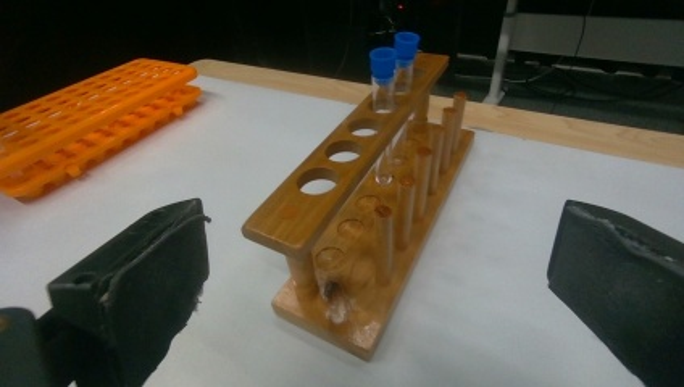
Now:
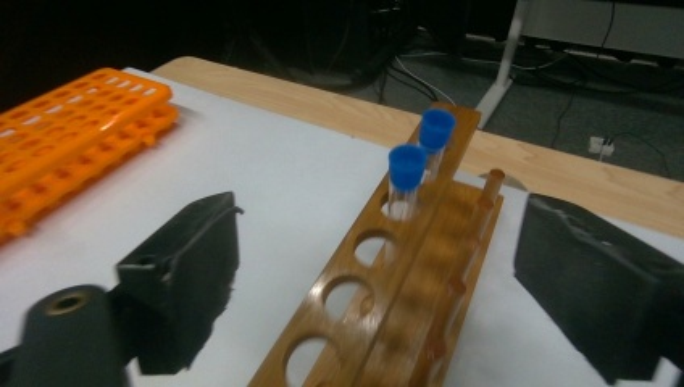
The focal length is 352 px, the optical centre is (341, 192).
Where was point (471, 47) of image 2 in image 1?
[465, 65]
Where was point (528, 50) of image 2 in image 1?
[518, 66]
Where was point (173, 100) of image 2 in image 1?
[197, 83]
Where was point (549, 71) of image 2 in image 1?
[539, 84]
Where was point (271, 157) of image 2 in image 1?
[281, 120]
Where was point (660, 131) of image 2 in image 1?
hidden
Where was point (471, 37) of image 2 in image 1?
[464, 57]
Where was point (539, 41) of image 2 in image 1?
[527, 55]
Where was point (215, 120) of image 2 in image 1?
[232, 98]
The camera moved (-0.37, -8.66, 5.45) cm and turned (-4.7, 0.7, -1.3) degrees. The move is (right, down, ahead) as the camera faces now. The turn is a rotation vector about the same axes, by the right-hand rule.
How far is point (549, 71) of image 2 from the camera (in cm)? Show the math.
Match in image 1: (539, 84)
Lens distortion: small
Without the rotation = (539, 84) rotated by (4.7, -0.7, 1.3) degrees = (542, 57)
Parallax in y = 57 - 71 = -14 px
Pixels from centre = 57 - 192 = -135 px
Depth = (focal length * move down - pixels from centre * move ahead) / parallax = (352 * (-8.66) - (-135) * 5.45) / (-14) = (-3048.32 - (-735.75)) / (-14) = -2312.57 / (-14) = 165.2 cm
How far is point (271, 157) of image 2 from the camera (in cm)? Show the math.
Match in image 1: (281, 120)
Lens distortion: small
Without the rotation = (281, 120) rotated by (4.7, -0.7, 1.3) degrees = (277, 88)
Parallax in y = 88 - 157 = -69 px
Pixels from centre = 88 - 192 = -104 px
Depth = (focal length * move down - pixels from centre * move ahead) / parallax = (352 * (-8.66) - (-104) * 5.45) / (-69) = (-3048.32 - (-566.8)) / (-69) = -2481.52 / (-69) = 36.0 cm
